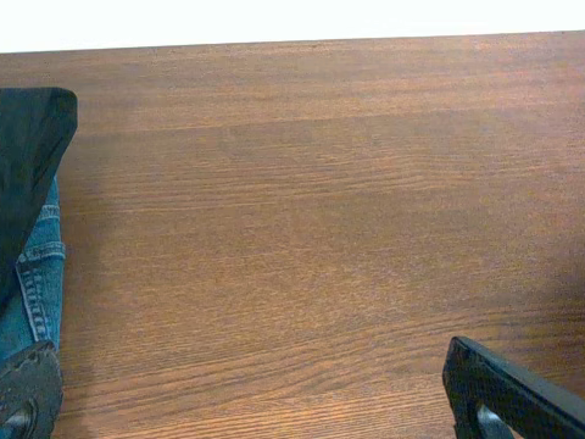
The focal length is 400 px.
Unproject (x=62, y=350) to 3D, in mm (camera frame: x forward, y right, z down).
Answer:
(277, -170, 97)

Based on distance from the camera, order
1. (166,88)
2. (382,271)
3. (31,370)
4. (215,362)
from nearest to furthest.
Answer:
(31,370) < (215,362) < (382,271) < (166,88)

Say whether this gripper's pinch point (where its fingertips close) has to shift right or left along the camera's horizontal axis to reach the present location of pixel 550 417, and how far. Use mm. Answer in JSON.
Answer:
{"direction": "right", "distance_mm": 51}

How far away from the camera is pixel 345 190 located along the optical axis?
39.5cm

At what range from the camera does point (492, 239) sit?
38.8 cm

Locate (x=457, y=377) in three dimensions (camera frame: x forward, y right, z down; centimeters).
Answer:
(9.3, 3.7, 3.6)

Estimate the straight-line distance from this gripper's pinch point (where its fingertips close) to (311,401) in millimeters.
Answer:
215

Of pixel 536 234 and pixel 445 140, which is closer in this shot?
pixel 536 234

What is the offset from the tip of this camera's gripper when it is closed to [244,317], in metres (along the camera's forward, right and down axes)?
(0.217, -0.029, 0.044)

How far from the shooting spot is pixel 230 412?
273mm

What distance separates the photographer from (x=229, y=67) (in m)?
0.47

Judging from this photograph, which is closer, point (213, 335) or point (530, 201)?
point (213, 335)

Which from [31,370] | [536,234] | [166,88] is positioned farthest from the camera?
[166,88]

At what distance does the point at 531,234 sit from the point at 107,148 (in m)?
0.42

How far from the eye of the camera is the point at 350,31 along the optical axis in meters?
0.53

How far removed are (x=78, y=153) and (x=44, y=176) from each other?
8.9 cm

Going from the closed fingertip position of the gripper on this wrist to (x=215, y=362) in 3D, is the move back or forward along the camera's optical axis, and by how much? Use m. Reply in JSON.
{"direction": "forward", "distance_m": 0.195}

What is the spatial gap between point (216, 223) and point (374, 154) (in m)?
0.19

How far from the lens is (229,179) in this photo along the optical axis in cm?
38.3

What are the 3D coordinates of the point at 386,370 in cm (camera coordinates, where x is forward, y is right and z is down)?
(30.6, 7.1, 11.4)

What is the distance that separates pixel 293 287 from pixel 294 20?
35.1 cm

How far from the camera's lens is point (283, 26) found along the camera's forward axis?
0.50 m

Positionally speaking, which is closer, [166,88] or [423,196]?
[423,196]

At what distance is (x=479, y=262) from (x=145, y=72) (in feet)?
1.34

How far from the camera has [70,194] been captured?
349 mm

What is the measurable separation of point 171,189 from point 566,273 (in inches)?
14.55

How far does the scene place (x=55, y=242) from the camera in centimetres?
30.3
